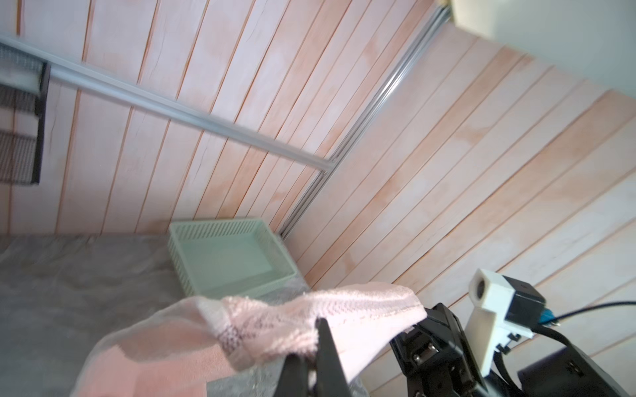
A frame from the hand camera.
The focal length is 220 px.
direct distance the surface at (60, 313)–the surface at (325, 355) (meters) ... 0.611
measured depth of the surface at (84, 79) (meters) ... 0.357
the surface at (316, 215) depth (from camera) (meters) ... 0.956
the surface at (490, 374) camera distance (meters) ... 0.226
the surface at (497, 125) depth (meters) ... 0.603
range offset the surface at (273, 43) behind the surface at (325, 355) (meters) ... 0.443
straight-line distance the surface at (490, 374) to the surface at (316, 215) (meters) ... 0.757
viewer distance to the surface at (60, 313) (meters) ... 0.420
